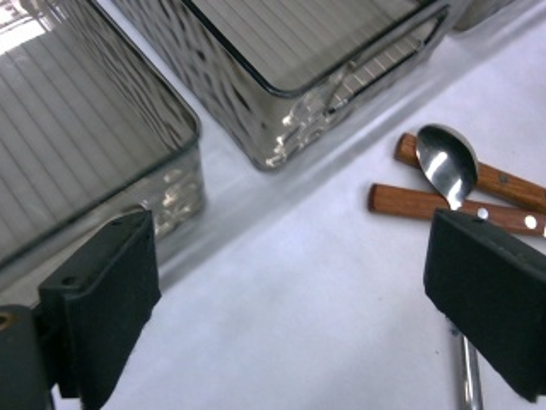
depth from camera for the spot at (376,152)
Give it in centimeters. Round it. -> around 23 cm
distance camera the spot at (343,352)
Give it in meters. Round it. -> around 0.19 m
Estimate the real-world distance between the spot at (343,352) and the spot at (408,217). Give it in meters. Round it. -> around 0.08 m
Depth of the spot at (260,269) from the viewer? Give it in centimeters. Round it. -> around 20 cm
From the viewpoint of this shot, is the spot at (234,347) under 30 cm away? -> yes
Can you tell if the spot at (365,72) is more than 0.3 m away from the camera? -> no
